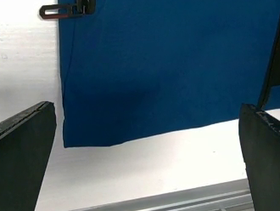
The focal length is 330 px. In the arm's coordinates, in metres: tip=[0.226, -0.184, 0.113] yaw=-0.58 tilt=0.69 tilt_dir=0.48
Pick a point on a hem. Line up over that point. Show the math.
Hem: at (164, 121)
Where the gripper would land: (101, 61)
Error right in the picture ≈ 0.047 m
Error up in the picture ≈ -0.054 m
Picture right, in the arm's axes = (cos(yaw), sin(yaw)) = (cos(-0.58), sin(-0.58)) = (0.836, -0.548)
Picture up, in the arm's axes = (-sin(yaw), cos(yaw)) = (0.548, 0.836)
Move = error right × picture right + error up × picture up = 0.047 × (0.836, -0.548) + (-0.054) × (0.548, 0.836) = (0.010, -0.071) m
Goal = tip + move = (0.226, -0.184) + (0.010, -0.071) = (0.236, -0.255) m
Length of the move = √(0.010² + (-0.071)²) = 0.072 m
Lined up already (within 0.02 m)? 0.072 ≥ 0.02, so no
